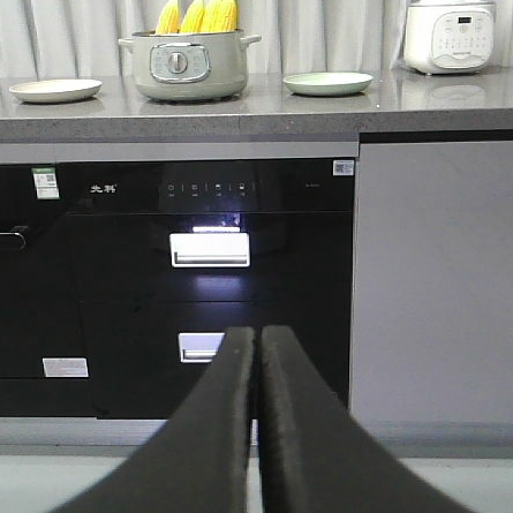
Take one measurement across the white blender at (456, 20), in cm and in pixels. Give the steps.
True size ≈ 20.9 cm
Opposite edges: (407, 20), (493, 20)
Size in pixels = 493 - 407 = 86 px
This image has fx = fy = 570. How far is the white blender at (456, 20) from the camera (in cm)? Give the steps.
Distance from the camera = focal length × true size / size in pixels = 570 × 20.9 / 86 = 138.5 cm
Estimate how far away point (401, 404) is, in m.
1.313
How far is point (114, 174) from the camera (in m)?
1.146
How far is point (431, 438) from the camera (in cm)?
135.7
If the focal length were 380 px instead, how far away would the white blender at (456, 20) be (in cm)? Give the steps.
Distance from the camera = focal length × true size / size in pixels = 380 × 20.9 / 86 = 92.3 cm
